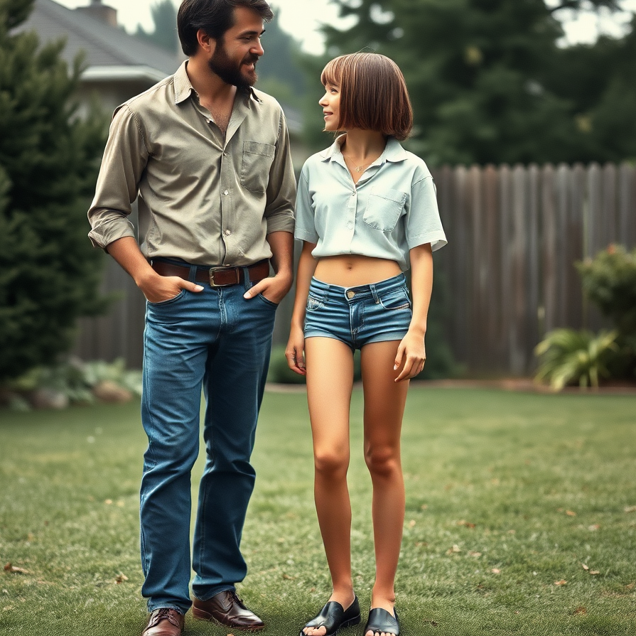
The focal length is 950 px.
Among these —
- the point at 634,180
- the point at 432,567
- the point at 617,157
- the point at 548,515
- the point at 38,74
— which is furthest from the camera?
the point at 617,157

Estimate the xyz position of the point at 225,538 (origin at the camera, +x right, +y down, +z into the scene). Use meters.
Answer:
(-0.34, 0.80, 3.45)

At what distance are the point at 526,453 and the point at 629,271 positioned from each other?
391cm

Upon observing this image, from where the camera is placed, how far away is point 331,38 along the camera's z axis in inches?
872

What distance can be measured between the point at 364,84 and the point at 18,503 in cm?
320

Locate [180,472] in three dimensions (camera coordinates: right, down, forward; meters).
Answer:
(-0.46, 0.52, 3.20)

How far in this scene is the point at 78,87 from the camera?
348 inches

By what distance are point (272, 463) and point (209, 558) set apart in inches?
113

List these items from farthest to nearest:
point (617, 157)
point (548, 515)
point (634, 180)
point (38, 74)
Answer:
point (617, 157)
point (634, 180)
point (38, 74)
point (548, 515)

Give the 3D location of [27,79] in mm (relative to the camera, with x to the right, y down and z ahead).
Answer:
(-2536, -2077, 8226)

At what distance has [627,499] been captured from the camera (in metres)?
5.19

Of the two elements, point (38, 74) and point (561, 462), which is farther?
point (38, 74)

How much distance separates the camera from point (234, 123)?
3.28m

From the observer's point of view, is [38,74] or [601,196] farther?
[601,196]

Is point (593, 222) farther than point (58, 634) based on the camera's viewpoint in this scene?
Yes

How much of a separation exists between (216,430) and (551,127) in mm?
16890

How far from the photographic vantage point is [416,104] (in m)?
19.9

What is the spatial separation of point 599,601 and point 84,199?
652 cm

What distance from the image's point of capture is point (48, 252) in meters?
8.44

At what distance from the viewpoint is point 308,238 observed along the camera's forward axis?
337 centimetres

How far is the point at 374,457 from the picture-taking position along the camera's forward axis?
328cm

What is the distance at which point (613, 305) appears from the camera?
10077mm

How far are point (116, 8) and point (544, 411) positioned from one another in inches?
272
